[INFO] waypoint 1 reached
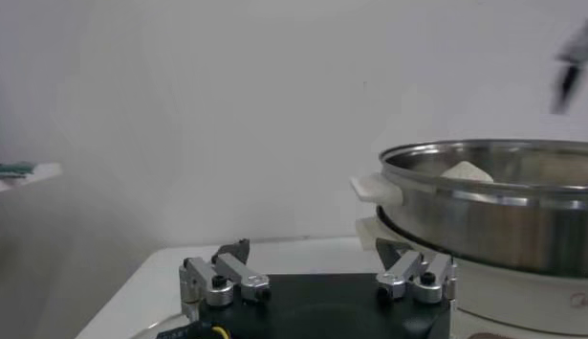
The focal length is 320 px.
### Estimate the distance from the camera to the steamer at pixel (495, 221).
approx. 24.9 centimetres

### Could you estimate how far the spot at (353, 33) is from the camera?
approx. 59.8 centimetres

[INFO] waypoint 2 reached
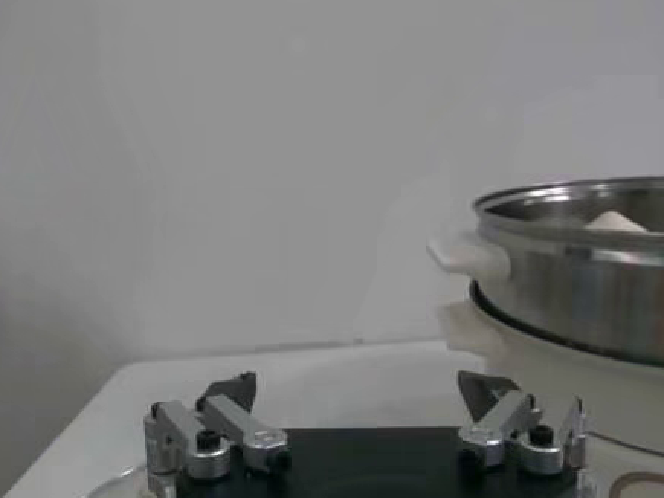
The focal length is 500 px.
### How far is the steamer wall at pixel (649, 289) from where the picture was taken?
approx. 25.3 centimetres

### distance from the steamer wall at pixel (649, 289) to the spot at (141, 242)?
approx. 57.3 centimetres

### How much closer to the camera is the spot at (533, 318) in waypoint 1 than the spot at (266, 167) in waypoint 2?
38.1 centimetres

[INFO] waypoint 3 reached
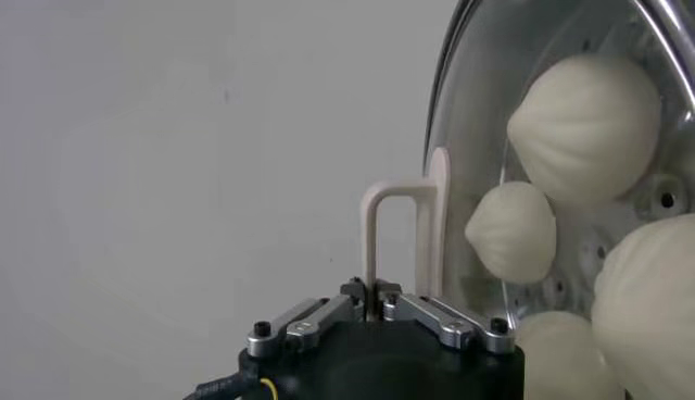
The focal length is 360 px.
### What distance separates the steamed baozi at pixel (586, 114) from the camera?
approx. 16.6 centimetres

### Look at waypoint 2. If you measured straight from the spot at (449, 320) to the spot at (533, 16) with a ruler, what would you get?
approx. 42.7 centimetres

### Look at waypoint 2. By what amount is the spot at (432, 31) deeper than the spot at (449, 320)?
approx. 22.2 centimetres

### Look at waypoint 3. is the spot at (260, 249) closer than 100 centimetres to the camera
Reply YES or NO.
YES

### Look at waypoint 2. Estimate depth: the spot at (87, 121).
approx. 61.5 centimetres

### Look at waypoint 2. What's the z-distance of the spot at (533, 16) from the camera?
approx. 60.3 centimetres

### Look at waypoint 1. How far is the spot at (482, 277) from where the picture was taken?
approx. 26.5 centimetres

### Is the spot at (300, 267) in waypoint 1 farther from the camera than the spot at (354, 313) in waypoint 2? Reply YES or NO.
NO

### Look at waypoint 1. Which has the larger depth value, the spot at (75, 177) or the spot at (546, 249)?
the spot at (75, 177)

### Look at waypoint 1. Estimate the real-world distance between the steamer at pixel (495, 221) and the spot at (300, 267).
approx. 37.4 centimetres

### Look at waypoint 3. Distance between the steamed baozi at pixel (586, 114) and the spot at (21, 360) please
approx. 75.6 centimetres

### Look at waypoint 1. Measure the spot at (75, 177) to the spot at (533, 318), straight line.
approx. 75.7 centimetres

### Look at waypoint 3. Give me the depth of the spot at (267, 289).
approx. 50.8 centimetres

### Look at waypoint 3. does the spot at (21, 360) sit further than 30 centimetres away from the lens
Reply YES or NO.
YES

